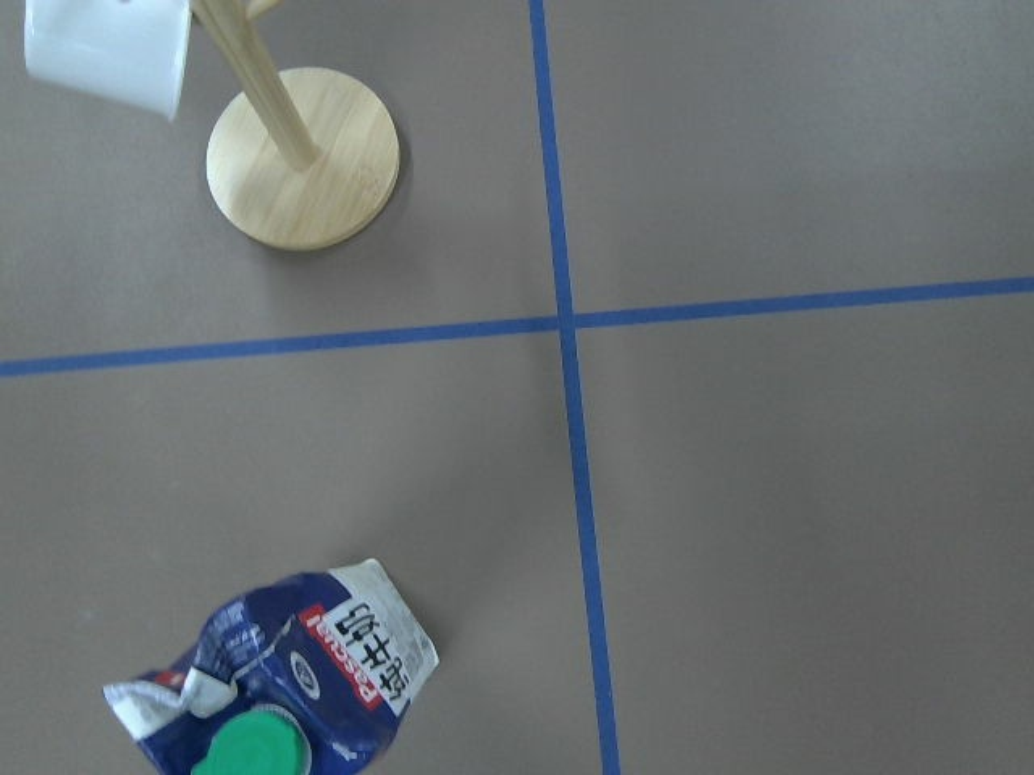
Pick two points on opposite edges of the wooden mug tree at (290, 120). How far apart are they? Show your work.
Real size ≈ 11.5 cm
Opposite edges: (215, 128), (386, 112)
Apparent size = √((386 − 215)² + (128 − 112)²) = 172 px
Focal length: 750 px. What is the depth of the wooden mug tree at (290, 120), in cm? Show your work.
Depth = focal length × real size ÷ apparent size = 750 × 11.5 ÷ 172 = 50.1 cm
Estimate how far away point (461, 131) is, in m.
0.515
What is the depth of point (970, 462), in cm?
46.0
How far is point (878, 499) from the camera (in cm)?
45.6
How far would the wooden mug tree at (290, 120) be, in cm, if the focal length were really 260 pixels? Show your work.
Depth = focal length × real size ÷ apparent size = 260 × 11.5 ÷ 172 = 17.4 cm
